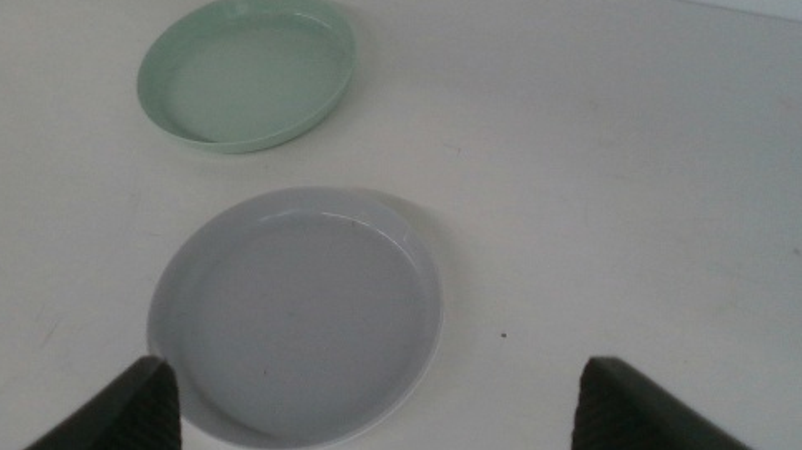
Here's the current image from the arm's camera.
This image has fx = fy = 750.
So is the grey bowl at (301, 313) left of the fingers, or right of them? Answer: For the grey bowl, it's left.
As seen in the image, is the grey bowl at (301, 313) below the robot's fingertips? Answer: No.
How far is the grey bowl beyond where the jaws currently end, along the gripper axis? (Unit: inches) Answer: 12.8 inches more.
